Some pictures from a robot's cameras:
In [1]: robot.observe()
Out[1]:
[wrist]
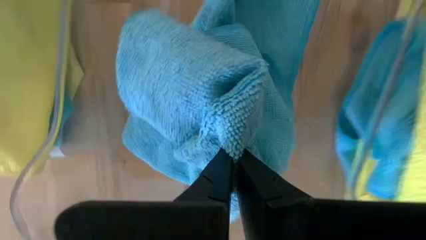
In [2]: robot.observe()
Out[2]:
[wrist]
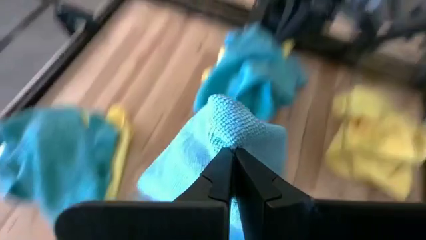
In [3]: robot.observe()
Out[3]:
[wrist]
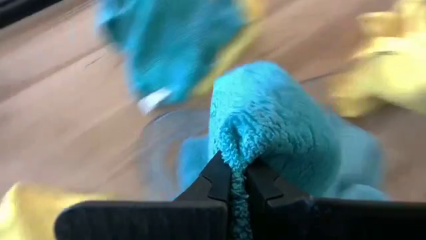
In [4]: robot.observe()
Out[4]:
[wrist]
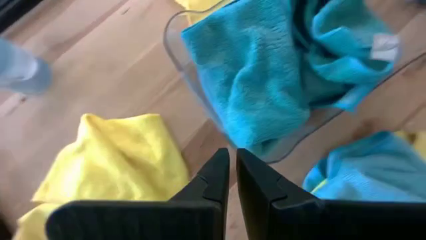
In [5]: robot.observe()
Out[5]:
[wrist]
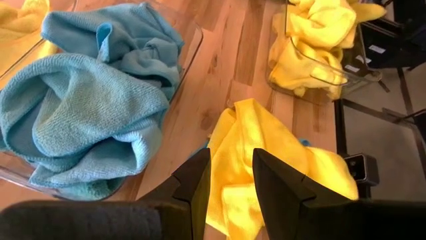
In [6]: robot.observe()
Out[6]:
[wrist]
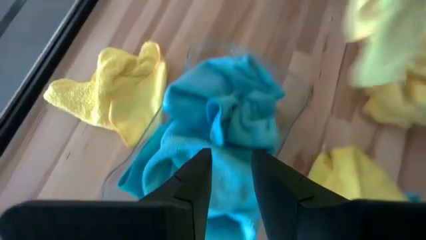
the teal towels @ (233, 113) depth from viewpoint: 285 mm
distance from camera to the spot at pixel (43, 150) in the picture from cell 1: 168 mm
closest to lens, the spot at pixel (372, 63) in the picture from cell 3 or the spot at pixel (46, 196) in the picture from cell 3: the spot at pixel (46, 196) in the picture from cell 3
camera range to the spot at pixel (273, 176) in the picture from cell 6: 76 mm
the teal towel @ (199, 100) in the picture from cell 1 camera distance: 111 mm
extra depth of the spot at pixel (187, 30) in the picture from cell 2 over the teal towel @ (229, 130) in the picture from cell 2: 392 mm
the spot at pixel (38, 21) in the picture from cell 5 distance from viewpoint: 325 mm
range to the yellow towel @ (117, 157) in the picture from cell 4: 268 mm
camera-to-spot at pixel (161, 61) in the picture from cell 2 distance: 465 mm
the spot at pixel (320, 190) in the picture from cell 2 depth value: 376 mm
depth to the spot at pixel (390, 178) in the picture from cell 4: 218 mm
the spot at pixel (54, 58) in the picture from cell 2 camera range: 439 mm
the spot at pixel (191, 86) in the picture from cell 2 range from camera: 445 mm
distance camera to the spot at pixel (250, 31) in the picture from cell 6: 418 mm
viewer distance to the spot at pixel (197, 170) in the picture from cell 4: 289 mm
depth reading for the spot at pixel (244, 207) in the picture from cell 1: 81 mm
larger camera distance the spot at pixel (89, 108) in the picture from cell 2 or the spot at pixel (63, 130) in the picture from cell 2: the spot at pixel (89, 108) in the picture from cell 2
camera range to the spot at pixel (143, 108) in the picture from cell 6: 369 mm
